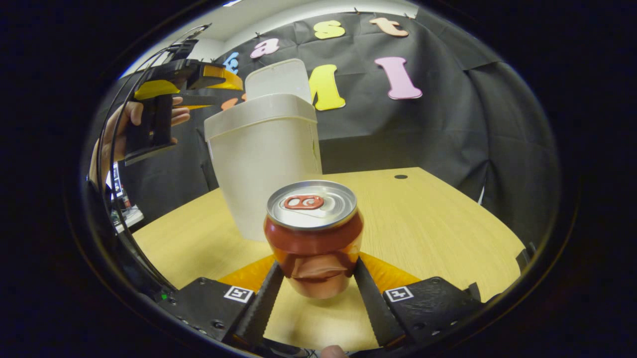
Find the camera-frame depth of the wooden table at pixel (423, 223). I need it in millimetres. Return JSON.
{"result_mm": 266}
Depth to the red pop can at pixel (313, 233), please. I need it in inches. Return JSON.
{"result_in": 3.0}
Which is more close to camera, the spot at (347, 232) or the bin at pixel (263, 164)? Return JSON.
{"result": "spot at (347, 232)"}
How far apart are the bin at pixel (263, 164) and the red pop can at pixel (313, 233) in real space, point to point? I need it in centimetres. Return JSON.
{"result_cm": 18.7}
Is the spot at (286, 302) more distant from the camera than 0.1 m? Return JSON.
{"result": true}
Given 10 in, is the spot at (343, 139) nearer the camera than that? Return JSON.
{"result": false}
